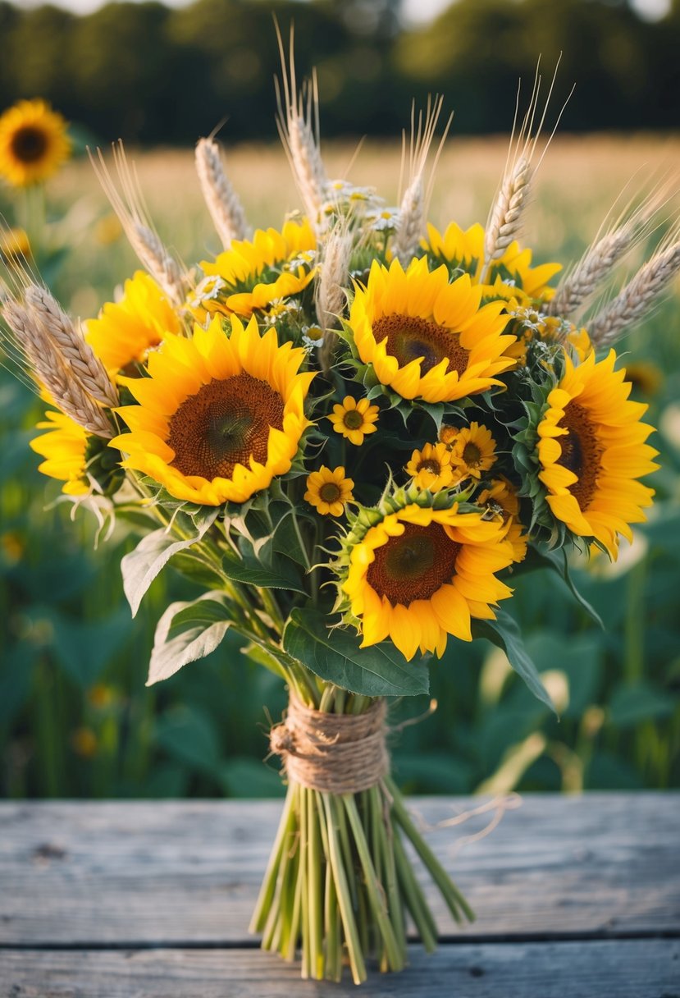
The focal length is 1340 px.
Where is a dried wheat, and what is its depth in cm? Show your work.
Pixel: (301, 135)
Endpoints: (277, 25), (319, 231)
Size in pixels = sqrt((319 - 277)^2 + (231 - 25)^2) = 210 px
Actual size ≈ 12.0 cm
Distance from the camera = focal length * actual size / size in pixels = 1340 * 12.0 / 210 = 76.6 cm
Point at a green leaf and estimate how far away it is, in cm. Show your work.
Pixel: (351, 659)
Endpoints: (285, 629), (426, 692)
Size in pixels = sqrt((426 - 285)^2 + (692 - 629)^2) = 154 px
Actual size ≈ 8.2 cm
Distance from the camera = focal length * actual size / size in pixels = 1340 * 8.2 / 154 = 71.4 cm
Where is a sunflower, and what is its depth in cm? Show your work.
Pixel: (595, 452)
Endpoints: (587, 356), (613, 558)
Size in pixels = sqrt((613 - 587)^2 + (558 - 356)^2) = 204 px
Actual size ≈ 10.4 cm
Distance from the camera = focal length * actual size / size in pixels = 1340 * 10.4 / 204 = 68.3 cm
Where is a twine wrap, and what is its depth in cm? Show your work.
Pixel: (332, 748)
Endpoints: (269, 739), (388, 754)
Size in pixels = sqrt((388 - 269)^2 + (754 - 739)^2) = 120 px
Actual size ≈ 7.1 cm
Distance from the camera = focal length * actual size / size in pixels = 1340 * 7.1 / 120 = 79.3 cm
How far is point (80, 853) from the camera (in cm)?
96.5
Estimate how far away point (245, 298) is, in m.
0.679
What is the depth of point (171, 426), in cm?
67.6
